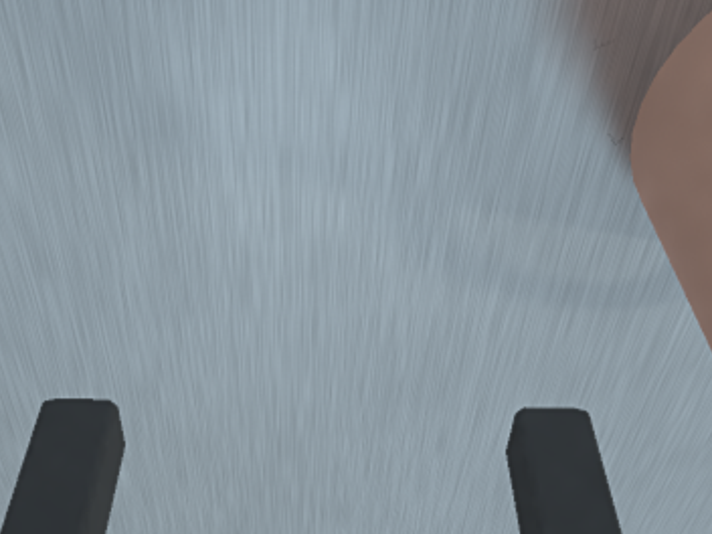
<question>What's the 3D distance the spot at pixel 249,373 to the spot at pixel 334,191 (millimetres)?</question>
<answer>73 mm</answer>
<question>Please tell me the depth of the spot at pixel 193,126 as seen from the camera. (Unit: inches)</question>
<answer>8.0 in</answer>
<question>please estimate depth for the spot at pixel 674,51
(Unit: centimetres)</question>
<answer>19.8 cm</answer>
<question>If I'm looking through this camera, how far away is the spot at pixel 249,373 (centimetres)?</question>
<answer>26.6 cm</answer>
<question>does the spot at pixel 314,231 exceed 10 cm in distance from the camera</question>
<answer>yep</answer>
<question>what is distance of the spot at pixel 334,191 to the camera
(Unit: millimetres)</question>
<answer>219 mm</answer>
